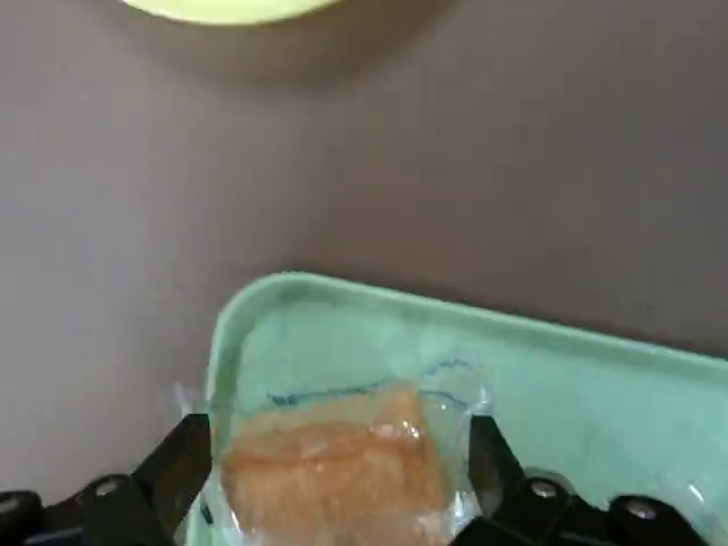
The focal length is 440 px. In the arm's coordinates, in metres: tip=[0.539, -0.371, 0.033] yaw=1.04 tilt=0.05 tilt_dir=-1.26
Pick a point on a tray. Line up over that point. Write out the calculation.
Tray: pixel (622, 415)
Spot straight below the gripper: (347, 397)
Offset right in the picture ≈ 0.116 m
Offset up in the picture ≈ -0.012 m
Picture right, in the arm's axes = (cos(yaw), sin(yaw)) = (cos(1.04), sin(1.04)) = (0.506, 0.862)
Picture up, in the arm's axes = (-sin(yaw), cos(yaw)) = (-0.862, 0.506)
Move = offset right · picture right + offset up · picture up = 0.116 · (0.506, 0.862) + (-0.012) · (-0.862, 0.506) = (0.069, 0.094) m
Goal = tip + move = (0.539, -0.371) + (0.069, 0.094) = (0.608, -0.277) m
Length of the move = √(0.069² + 0.094²) = 0.117 m
Already lined up (within 0.02 m)? 0.117 ≥ 0.02, so no
